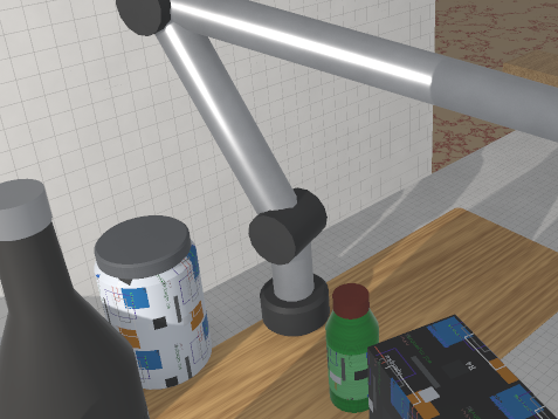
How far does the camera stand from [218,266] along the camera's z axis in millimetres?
1134

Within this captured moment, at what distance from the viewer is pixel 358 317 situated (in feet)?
1.803

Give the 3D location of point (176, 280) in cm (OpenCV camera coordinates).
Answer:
(-8.5, 5.8, 58.7)

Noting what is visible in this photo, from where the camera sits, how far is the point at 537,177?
35.72 inches

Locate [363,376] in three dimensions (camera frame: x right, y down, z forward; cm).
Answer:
(7.1, 13.8, 57.2)

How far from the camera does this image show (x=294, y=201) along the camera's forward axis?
636 mm

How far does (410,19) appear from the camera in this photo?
3.928 feet

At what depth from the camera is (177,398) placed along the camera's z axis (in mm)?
630

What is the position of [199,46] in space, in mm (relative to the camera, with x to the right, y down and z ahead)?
(-70, -144, 600)

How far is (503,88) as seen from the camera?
1.613 ft

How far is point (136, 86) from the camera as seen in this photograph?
3.025 ft

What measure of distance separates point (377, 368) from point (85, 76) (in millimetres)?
636

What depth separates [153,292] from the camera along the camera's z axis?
581 mm
